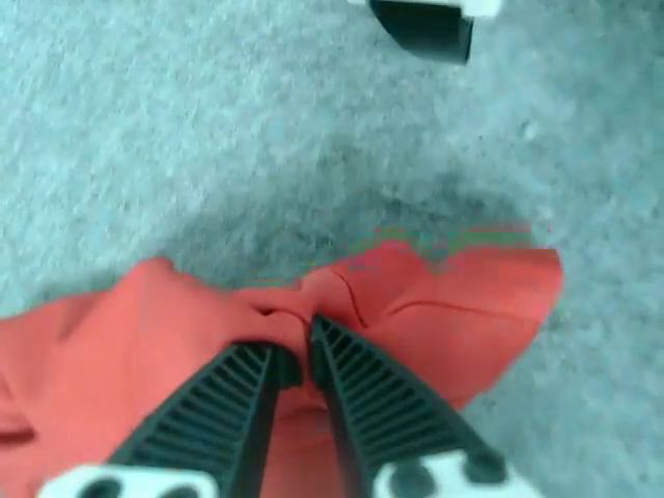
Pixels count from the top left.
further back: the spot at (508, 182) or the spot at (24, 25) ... The spot at (24, 25).
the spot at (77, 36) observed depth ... 30.0 centimeters.
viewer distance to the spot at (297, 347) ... 12.4 centimeters.
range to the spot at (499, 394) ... 21.1 centimeters.
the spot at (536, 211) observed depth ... 22.1 centimeters.
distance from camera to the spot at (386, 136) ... 24.4 centimeters.
